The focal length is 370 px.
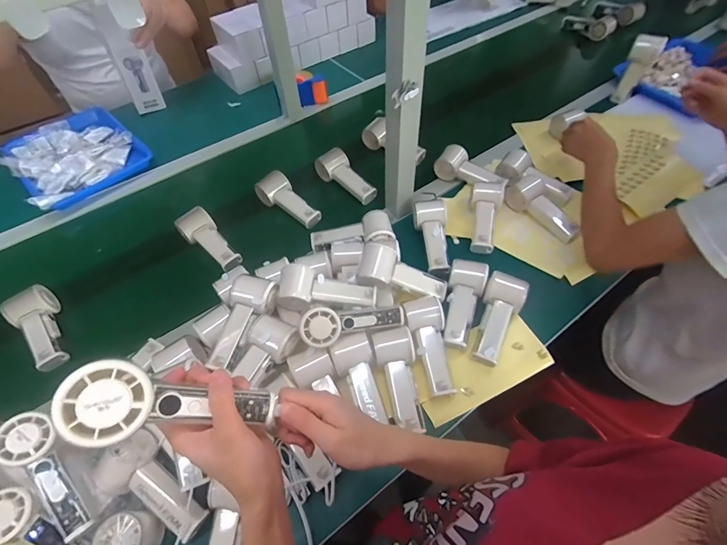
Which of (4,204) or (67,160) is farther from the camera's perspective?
(4,204)

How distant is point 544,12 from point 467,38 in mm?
286

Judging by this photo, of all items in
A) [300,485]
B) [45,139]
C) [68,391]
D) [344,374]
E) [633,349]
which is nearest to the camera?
[68,391]

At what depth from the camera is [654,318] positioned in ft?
2.012

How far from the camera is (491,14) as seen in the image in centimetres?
134.4

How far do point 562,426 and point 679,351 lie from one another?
0.475m

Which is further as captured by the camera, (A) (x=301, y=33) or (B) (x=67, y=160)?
(A) (x=301, y=33)

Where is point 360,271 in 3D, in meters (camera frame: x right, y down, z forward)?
(-0.005, -0.002, 0.576)

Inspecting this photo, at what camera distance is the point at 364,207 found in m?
0.786

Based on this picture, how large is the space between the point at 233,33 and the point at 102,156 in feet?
1.517

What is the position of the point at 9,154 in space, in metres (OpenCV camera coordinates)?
(-0.850, -0.283, 0.881)

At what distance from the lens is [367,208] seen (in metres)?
0.782

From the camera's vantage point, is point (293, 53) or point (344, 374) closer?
point (344, 374)

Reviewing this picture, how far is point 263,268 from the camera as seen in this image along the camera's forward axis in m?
0.613

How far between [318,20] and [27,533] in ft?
4.093

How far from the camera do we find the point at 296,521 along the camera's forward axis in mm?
444

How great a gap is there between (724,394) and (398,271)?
2.481 feet

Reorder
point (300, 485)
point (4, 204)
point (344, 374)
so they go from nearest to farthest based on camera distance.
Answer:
1. point (300, 485)
2. point (344, 374)
3. point (4, 204)

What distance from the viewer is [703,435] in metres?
0.812

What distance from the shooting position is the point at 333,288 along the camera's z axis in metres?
0.577

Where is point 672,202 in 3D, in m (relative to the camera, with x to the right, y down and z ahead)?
(0.670, -0.152, 0.795)

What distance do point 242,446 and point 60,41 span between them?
54.16 inches

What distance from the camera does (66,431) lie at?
0.796 ft
